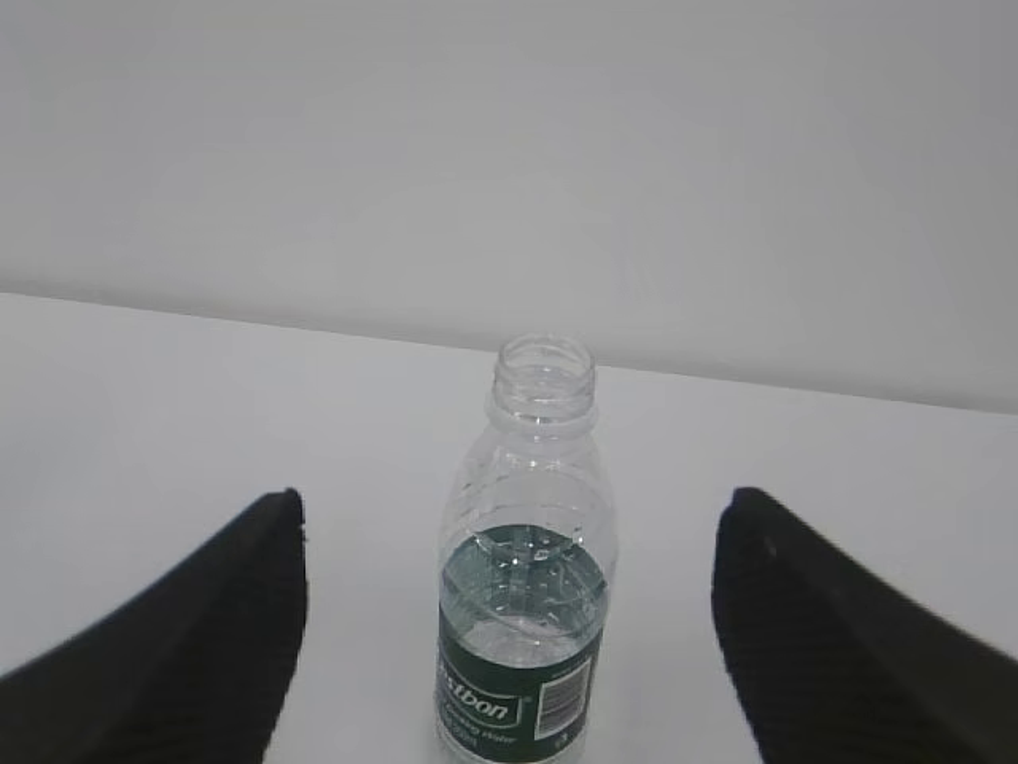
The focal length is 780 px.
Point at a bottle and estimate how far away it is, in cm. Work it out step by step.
Location: (528, 545)
Edges: (439, 547), (616, 551)
Span in pixels = √((616 − 439)² + (551 − 547)²) = 177 px
True span ≈ 5.7 cm
Distance from the camera = focal length × true span / span in pixels = 780 × 5.7 / 177 = 25.1 cm
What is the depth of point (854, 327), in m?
0.550
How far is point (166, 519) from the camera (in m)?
0.398
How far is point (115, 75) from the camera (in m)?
0.514
